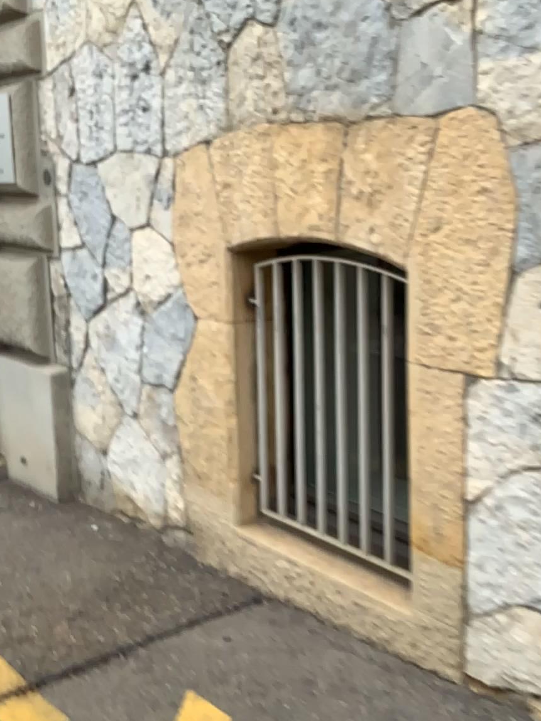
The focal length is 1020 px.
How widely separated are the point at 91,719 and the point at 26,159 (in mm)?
2668

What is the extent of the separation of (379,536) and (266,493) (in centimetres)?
42

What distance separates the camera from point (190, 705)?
2.67m

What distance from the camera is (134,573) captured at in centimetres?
381

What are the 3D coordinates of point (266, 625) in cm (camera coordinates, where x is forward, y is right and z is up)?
(331, -1, -85)

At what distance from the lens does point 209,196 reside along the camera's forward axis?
3.45 meters

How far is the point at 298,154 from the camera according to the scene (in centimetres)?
306

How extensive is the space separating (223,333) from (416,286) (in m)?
1.02

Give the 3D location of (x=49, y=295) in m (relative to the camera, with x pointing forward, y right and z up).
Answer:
(4.55, -1.00, 0.29)

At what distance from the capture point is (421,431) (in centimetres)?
278

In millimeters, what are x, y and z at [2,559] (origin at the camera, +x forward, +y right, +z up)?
(4018, -1057, -783)

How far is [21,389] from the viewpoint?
473 cm

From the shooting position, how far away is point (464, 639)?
9.10 ft

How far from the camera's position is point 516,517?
8.43 feet

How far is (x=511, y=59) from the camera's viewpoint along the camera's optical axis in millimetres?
2383

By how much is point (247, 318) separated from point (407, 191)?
3.20 ft
